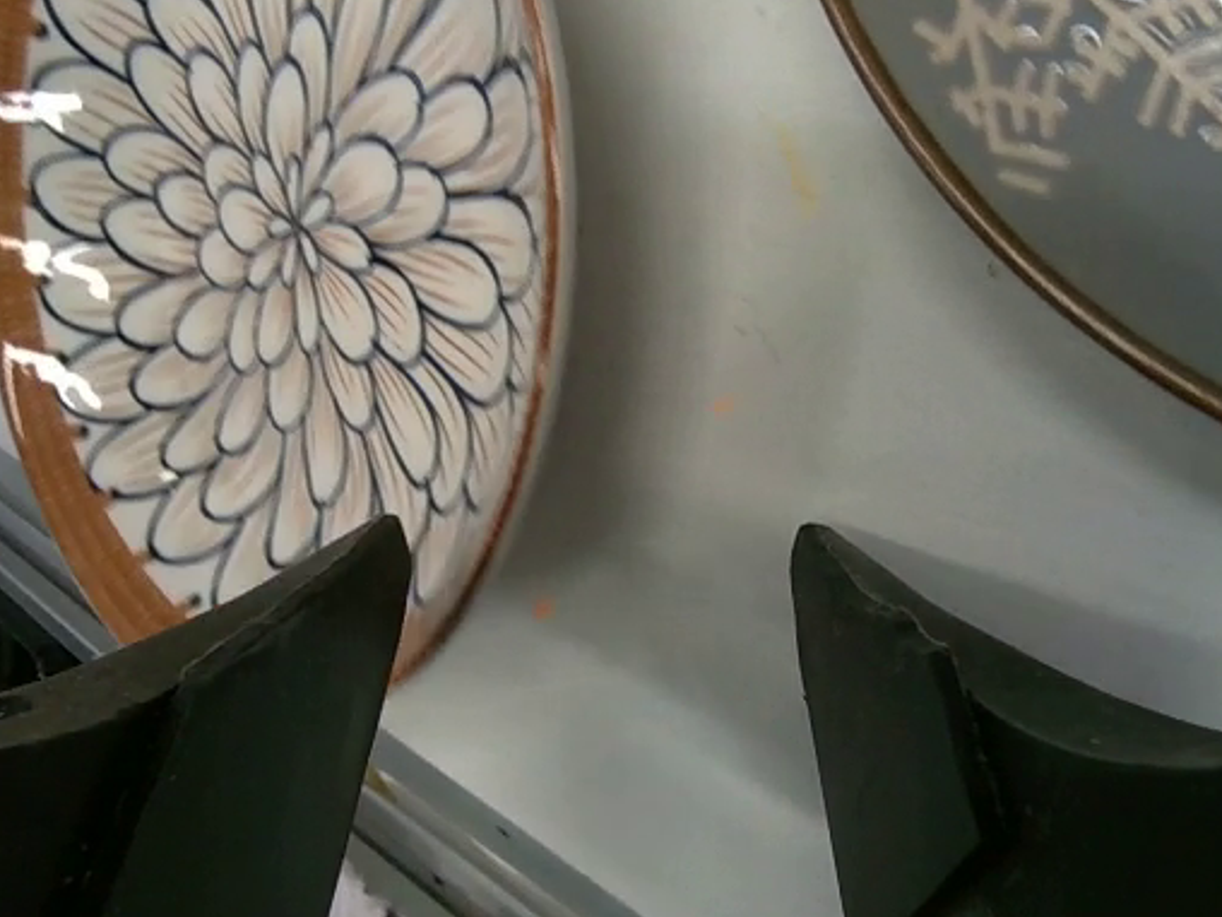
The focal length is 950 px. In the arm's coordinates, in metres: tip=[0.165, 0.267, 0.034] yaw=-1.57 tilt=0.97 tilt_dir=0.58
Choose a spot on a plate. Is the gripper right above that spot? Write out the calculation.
Plate: at (270, 172)
Going straight down, the gripper lands at: (671, 529)
Error right in the picture: about -0.116 m
Error up in the picture: about 0.071 m
Picture right, in the arm's axes = (cos(yaw), sin(yaw)) = (cos(-1.57), sin(-1.57)) = (0.001, -1.000)
Picture up, in the arm's axes = (-sin(yaw), cos(yaw)) = (1.000, 0.001)
Move = error right * picture right + error up * picture up = -0.116 * (0.001, -1.000) + 0.071 * (1.000, 0.001) = (0.071, 0.116) m
New position = tip + move = (0.165, 0.267) + (0.071, 0.116) = (0.236, 0.383) m
Distance to move = sqrt(0.071^2 + 0.116^2) = 0.136 m
Lined up (within 0.02 m)? 0.136 >= 0.02, so no
